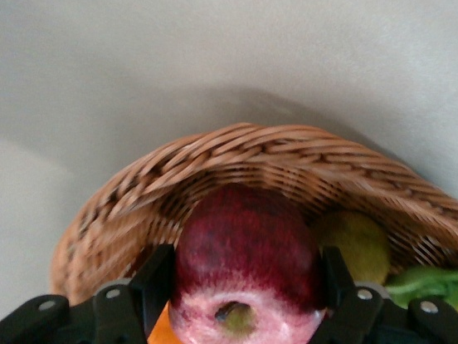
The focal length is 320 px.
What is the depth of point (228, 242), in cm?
12.2
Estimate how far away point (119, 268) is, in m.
0.208
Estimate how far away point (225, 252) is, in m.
0.120
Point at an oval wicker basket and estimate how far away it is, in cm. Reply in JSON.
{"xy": [111, 219], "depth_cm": 16.5}
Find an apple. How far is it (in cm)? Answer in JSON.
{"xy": [250, 285], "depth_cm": 11.7}
